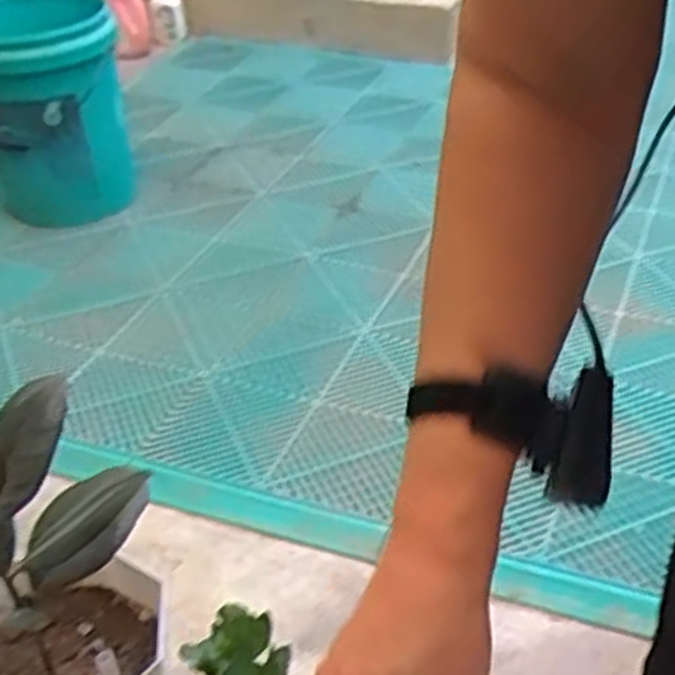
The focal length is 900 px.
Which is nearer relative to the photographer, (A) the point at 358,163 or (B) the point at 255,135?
(A) the point at 358,163

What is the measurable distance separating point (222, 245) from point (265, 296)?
22.6cm

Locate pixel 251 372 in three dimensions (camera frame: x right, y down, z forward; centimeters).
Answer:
(-13.9, 5.8, 146.9)

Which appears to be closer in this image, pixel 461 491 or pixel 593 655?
pixel 461 491

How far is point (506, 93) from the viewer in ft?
1.356

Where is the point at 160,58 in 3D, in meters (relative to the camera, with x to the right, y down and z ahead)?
(-0.495, -0.777, 2.650)

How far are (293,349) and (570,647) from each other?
69.4cm

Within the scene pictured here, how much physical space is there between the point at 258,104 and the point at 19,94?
2.779 feet

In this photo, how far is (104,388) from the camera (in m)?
1.449

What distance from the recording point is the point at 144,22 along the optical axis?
8.852 feet

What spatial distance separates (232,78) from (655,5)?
89.04 inches

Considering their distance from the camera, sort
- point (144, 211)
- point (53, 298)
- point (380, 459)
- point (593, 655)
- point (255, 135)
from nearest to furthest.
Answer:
point (593, 655) < point (380, 459) < point (53, 298) < point (144, 211) < point (255, 135)

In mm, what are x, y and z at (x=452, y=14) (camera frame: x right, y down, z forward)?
(327, -904, 2623)

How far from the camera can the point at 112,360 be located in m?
1.516

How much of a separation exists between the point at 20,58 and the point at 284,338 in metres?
0.714

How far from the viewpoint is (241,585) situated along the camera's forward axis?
1.128 m

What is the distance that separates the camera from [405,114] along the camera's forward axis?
2199 millimetres

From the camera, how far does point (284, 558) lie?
3.807 ft

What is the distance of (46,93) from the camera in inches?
67.33

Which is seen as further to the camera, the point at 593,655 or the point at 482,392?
the point at 593,655

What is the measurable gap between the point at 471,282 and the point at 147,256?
1.405 meters

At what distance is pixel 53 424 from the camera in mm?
724

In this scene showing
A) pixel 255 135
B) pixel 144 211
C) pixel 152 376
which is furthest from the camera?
pixel 255 135
